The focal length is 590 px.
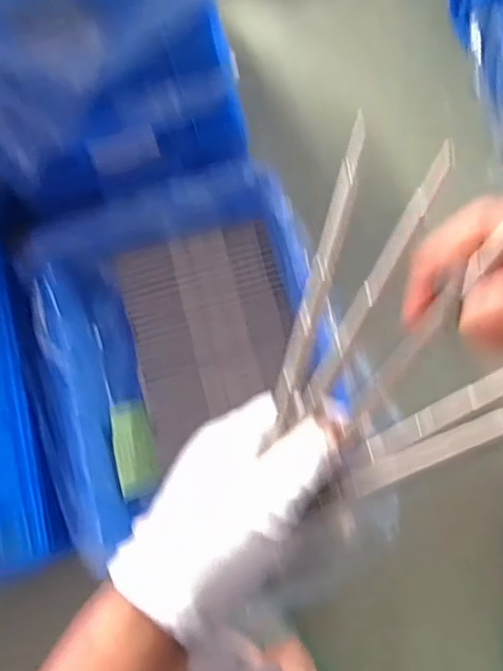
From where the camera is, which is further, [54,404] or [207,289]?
[207,289]

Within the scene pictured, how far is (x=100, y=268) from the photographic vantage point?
0.816m

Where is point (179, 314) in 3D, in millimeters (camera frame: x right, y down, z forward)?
(-90, -27, 782)

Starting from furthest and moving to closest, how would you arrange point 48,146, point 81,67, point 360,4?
point 360,4, point 48,146, point 81,67

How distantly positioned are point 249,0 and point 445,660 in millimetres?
986

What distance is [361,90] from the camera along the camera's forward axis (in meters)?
0.847

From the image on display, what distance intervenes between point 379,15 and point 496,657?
934 millimetres

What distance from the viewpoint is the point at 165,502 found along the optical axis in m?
0.275

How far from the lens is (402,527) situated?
69.4 cm

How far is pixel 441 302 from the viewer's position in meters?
0.259

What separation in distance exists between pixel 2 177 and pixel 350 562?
60.4 cm

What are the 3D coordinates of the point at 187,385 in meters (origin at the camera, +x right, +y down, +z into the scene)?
(-0.077, 0.063, 0.759)

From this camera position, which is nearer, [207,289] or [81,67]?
[81,67]

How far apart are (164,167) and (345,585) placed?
0.561m

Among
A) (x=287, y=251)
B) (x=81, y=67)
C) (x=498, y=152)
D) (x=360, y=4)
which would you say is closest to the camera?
(x=81, y=67)

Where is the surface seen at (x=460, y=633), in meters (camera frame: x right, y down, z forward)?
(0.244, 0.347, 0.657)

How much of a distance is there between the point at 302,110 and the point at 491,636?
74.3cm

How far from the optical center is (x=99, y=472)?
682 mm

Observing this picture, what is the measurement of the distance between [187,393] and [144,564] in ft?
1.629

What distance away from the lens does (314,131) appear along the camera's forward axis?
856 millimetres

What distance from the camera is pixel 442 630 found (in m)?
0.659

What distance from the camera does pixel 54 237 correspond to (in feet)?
2.490
